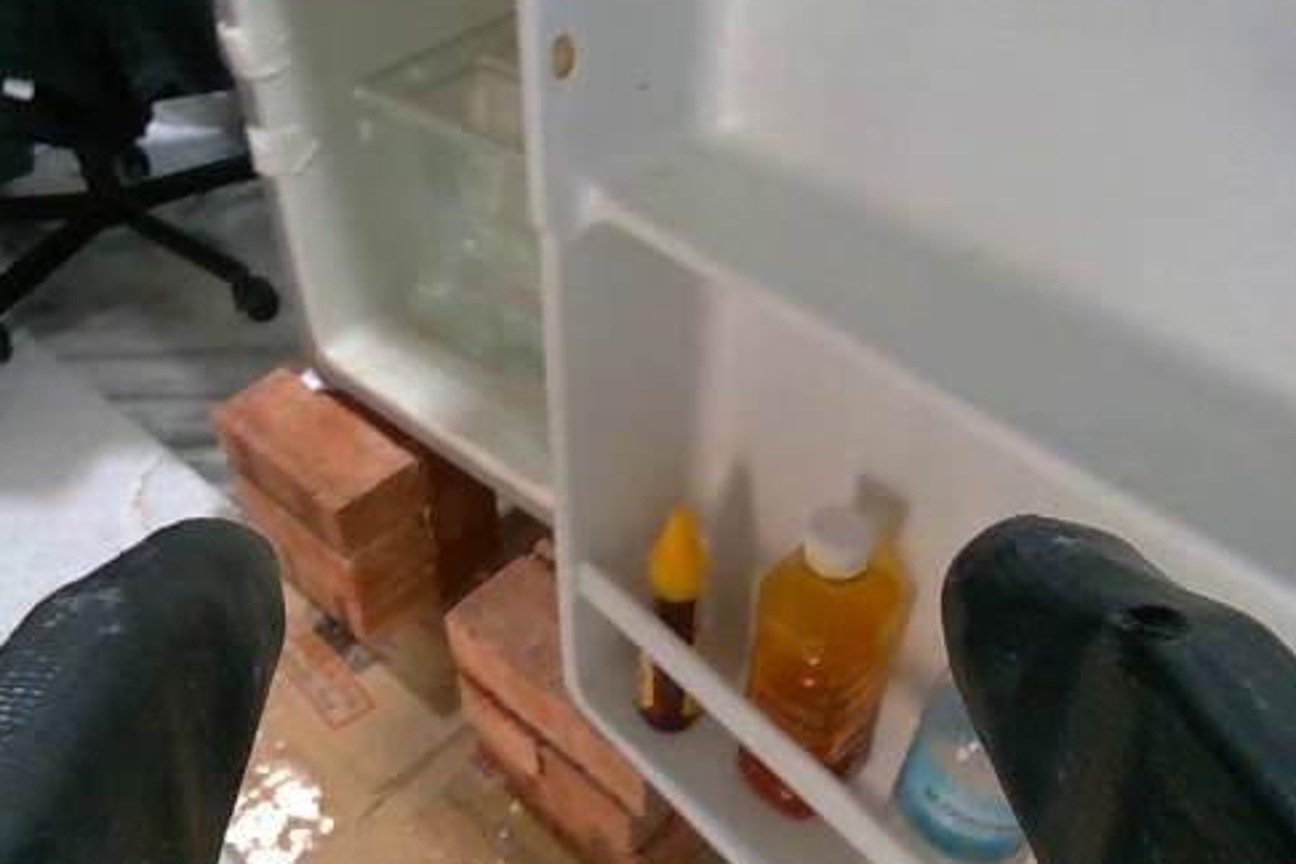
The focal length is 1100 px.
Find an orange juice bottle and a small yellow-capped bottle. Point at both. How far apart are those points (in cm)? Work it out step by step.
Orange juice bottle: at (814, 681), depth ≈ 49.7 cm
Small yellow-capped bottle: at (673, 625), depth ≈ 56.1 cm
Gap across the image ≈ 6.1 cm
Depth gap = 56.1 - 49.7 = 6.4 cm
Total distance = sqrt(gap across the image^2 + depth gap^2) = sqrt(6.1^2 + 6.4^2) = 8.8 cm
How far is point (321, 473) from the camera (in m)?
0.928
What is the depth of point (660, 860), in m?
0.826
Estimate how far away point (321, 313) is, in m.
0.940
